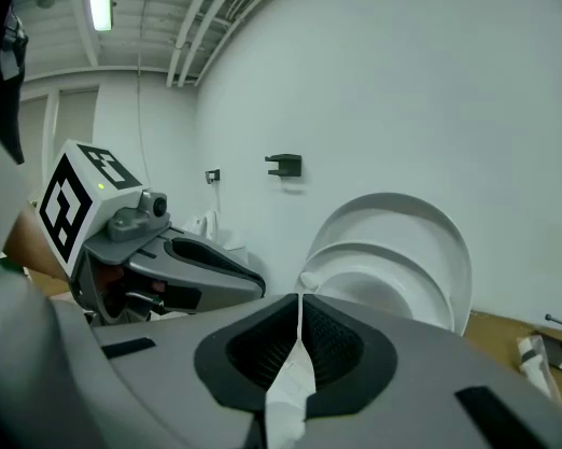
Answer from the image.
measured distance pixel <258, 156> to the seat @ <382, 277>:
994 mm.
straight-line distance pixel <197, 238> to pixel <419, 286>:
297 mm.
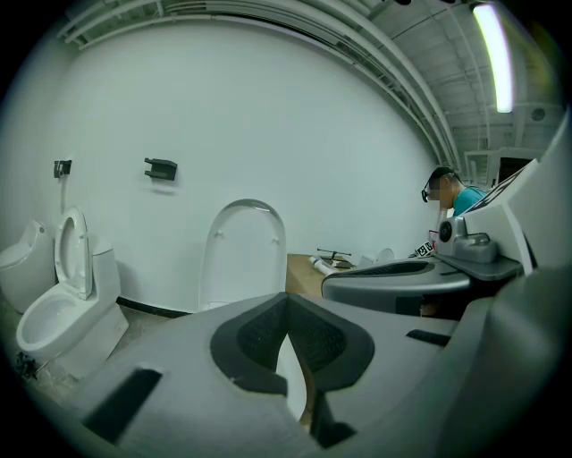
measured distance pixel <278, 250> to pixel <395, 150>:
1725 mm.
straight-line distance the raised seat @ <243, 255> to pixel <282, 127>:
830 mm.
